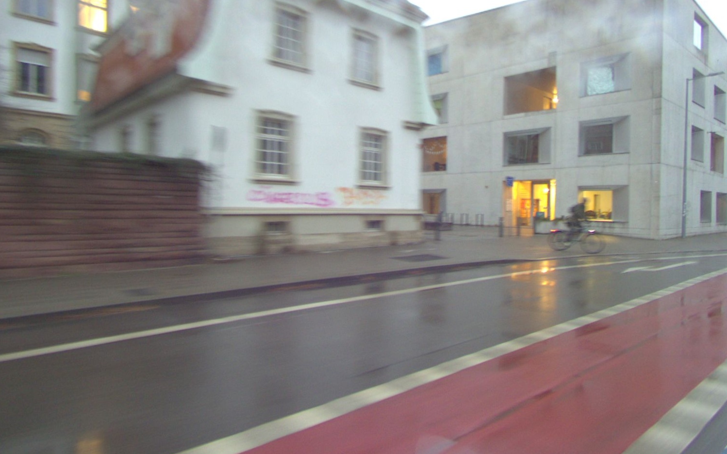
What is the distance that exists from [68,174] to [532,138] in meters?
31.1

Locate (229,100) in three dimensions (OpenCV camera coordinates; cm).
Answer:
(-353, -322, 1255)

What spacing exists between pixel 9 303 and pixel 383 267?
7.28 metres

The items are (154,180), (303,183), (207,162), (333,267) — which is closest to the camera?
(154,180)

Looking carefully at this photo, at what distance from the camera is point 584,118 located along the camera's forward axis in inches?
1083

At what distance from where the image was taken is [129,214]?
10.2 metres

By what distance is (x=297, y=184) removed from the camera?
556 inches

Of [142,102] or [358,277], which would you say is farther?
[142,102]

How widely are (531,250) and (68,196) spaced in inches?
553

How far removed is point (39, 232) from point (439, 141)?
2978 cm

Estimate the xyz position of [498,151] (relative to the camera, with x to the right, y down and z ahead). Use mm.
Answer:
(8846, -4770, 31597)

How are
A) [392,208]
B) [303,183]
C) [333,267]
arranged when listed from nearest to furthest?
[333,267], [303,183], [392,208]

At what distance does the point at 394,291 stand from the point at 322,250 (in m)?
3.67

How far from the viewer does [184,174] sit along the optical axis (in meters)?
10.8

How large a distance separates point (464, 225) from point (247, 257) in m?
20.4

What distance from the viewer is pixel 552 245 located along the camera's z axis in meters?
18.8

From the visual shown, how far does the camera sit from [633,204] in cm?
2569

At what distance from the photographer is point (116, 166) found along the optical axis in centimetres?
993

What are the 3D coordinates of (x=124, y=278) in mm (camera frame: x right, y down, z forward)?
(-4600, 959, 9249)

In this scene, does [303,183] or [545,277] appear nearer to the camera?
[545,277]

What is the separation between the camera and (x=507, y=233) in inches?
944

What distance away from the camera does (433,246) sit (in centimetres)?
1635

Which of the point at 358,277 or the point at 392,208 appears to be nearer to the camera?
the point at 358,277
